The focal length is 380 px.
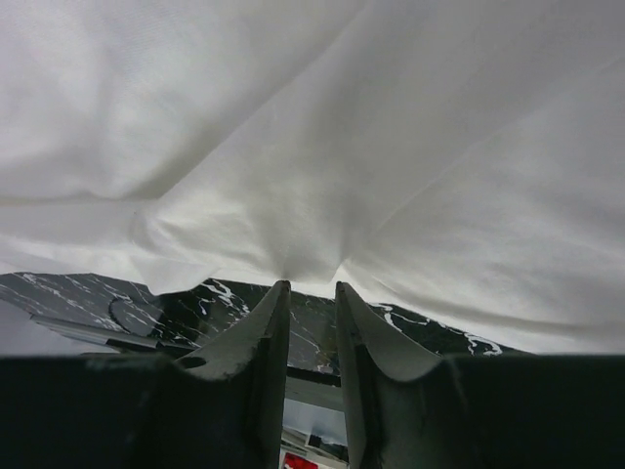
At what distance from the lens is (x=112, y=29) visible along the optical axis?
0.354ft

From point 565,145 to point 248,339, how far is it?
0.304ft

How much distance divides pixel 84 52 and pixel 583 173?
15.0cm

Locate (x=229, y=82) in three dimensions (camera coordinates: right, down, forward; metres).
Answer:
(-0.026, -0.046, 0.112)

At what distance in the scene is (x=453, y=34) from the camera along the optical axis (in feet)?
0.275

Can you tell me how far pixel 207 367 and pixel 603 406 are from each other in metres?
0.057

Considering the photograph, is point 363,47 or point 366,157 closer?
point 363,47

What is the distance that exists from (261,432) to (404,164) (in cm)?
7.9

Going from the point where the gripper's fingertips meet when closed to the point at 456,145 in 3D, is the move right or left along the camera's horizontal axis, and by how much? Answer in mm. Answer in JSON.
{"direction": "right", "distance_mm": 40}

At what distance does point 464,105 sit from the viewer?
95 millimetres

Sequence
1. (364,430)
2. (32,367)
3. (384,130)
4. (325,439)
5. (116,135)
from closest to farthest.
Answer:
(32,367)
(364,430)
(384,130)
(116,135)
(325,439)

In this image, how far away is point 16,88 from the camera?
14.5 cm

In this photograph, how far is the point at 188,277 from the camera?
0.209 m

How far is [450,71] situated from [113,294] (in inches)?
15.56

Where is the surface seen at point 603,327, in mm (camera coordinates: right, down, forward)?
(101, 31, 133)

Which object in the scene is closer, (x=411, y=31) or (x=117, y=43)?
(x=411, y=31)

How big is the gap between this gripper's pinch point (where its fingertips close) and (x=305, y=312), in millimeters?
130

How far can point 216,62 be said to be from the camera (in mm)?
108

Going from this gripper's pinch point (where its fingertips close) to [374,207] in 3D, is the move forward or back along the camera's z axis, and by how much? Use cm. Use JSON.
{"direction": "back", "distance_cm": 2.5}

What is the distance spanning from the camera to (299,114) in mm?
103

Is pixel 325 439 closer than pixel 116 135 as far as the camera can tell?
No

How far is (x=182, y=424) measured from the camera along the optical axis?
4.6 centimetres

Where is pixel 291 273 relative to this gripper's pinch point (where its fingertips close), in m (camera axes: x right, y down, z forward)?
(-0.008, -0.006, 0.005)

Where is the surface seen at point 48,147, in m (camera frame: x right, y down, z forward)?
(-0.120, -0.041, 0.169)

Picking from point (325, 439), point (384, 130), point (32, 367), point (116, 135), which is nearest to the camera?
point (32, 367)

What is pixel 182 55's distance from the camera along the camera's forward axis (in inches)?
4.27

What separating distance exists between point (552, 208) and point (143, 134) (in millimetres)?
139
